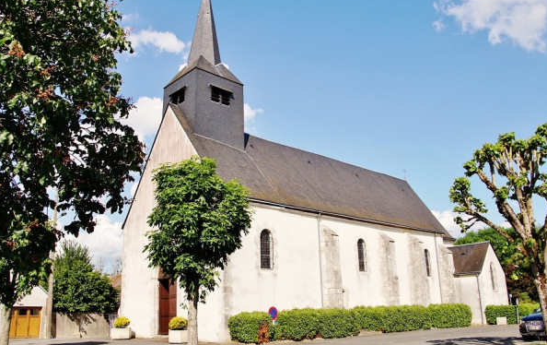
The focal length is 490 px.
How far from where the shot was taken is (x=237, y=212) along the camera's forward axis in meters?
13.1

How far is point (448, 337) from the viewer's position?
21585 mm

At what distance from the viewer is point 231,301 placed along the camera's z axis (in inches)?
797

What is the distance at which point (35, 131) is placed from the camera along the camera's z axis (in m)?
6.66

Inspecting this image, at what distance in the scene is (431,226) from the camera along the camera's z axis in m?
35.3

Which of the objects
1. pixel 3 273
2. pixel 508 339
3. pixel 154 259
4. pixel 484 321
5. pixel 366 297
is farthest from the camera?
pixel 484 321

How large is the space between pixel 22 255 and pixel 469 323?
100 ft

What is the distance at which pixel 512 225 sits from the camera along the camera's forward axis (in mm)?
13796

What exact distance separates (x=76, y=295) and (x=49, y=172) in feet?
84.6

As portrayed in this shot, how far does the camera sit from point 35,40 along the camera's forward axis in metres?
7.40

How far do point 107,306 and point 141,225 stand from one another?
29.6ft

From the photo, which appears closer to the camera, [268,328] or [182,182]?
[182,182]

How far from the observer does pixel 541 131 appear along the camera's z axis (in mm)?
13427

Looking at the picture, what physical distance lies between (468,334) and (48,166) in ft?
71.2

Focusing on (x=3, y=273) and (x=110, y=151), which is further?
(x=3, y=273)

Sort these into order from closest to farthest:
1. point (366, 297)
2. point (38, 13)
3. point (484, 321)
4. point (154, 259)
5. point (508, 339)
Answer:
point (38, 13), point (154, 259), point (508, 339), point (366, 297), point (484, 321)

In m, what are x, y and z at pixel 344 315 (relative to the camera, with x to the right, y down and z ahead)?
(3.23, 6.49, 22.61)

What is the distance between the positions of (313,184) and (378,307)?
760 centimetres

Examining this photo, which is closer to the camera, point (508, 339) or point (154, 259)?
point (154, 259)

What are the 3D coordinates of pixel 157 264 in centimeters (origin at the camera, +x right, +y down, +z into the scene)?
(-303, 240, 1296)

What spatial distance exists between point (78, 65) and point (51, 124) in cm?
126

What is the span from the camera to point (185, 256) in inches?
488

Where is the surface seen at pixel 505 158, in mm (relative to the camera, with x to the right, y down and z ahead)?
(6612, -411, 14159)
